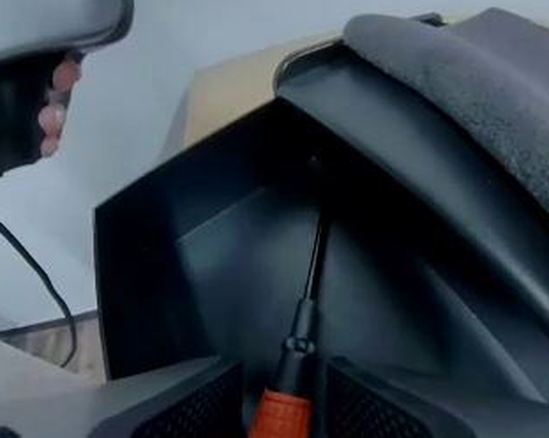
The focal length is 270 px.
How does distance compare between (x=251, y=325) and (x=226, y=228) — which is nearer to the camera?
(x=251, y=325)

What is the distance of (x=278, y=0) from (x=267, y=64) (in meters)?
0.10

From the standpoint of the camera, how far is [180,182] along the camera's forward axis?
0.462ft

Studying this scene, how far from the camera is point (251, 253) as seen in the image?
0.15 meters

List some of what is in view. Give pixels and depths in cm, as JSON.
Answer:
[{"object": "open black drawer", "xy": [188, 244], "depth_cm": 16.1}]

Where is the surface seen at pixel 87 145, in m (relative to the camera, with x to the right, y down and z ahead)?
(-0.374, -0.146, 0.468)

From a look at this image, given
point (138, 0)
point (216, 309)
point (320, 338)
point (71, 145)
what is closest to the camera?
point (320, 338)

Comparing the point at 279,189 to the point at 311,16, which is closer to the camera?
the point at 279,189

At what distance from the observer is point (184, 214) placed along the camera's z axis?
0.15 meters

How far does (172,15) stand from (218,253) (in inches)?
15.64

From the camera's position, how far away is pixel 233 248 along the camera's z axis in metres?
0.15

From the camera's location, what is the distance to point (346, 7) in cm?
36.0

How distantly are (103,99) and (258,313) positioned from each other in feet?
1.60

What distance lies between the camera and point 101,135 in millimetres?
460

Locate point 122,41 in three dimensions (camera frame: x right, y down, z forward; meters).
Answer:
(-0.244, -0.280, 0.350)

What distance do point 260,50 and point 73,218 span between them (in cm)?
59.1

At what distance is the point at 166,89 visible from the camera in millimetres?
425

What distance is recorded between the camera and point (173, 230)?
6.25 inches
